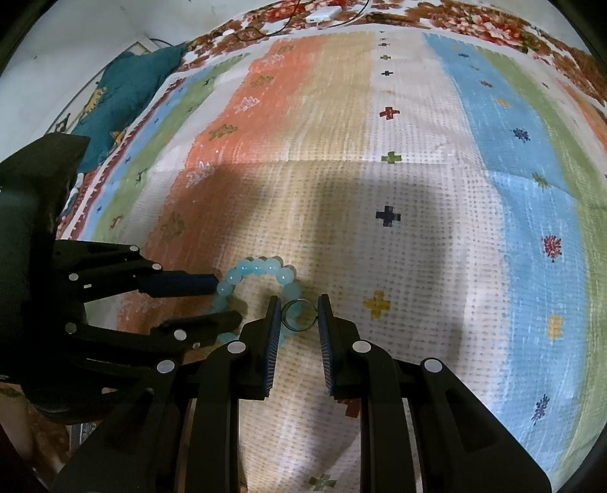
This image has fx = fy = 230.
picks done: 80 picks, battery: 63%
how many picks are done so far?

80 picks

The spot at pixel (231, 276) is how far from the camera?

That's 16.4 cm.

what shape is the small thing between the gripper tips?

a round ring

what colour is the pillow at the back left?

dark teal

quick check: the spot at pixel (379, 240) or the spot at pixel (401, 342) closer to cam?

Looks like the spot at pixel (401, 342).

Of the spot at pixel (247, 409) and the spot at pixel (181, 70), which lies nearer to the camera?

The spot at pixel (247, 409) sits closer.

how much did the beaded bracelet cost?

Can't tell the bracelet's price from a photo.

The striped cloth at (417, 170) is how far from the camera?

I'd say 15.4 cm.

